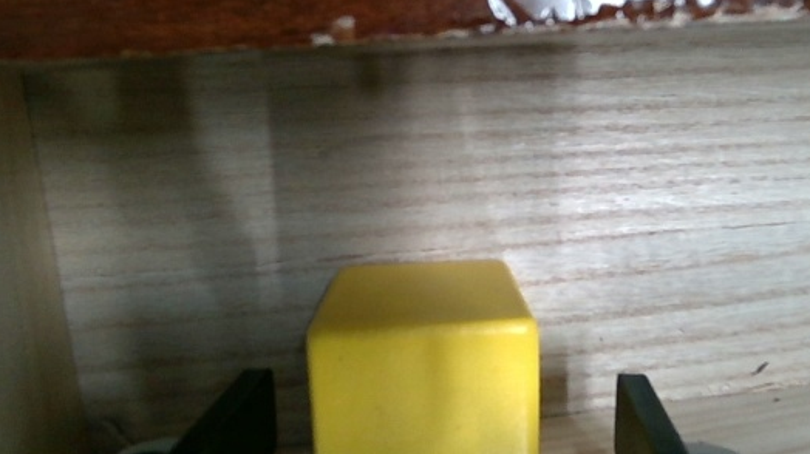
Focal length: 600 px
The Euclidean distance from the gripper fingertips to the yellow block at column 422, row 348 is 0.044 meters.
